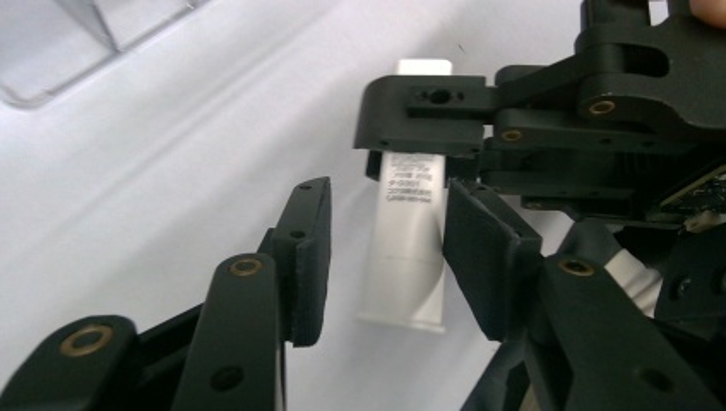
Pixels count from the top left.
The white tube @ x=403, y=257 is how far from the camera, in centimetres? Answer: I'd say 9.8 centimetres.
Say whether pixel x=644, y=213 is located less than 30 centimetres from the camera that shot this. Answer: Yes
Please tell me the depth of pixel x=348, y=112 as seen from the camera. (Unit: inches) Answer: It's about 7.4 inches away.
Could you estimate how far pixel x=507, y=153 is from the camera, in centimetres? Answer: Close to 13.4 centimetres.
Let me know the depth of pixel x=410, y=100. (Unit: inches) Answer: Depth: 4.0 inches.
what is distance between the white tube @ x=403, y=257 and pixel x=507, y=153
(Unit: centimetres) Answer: The distance is about 6.4 centimetres.
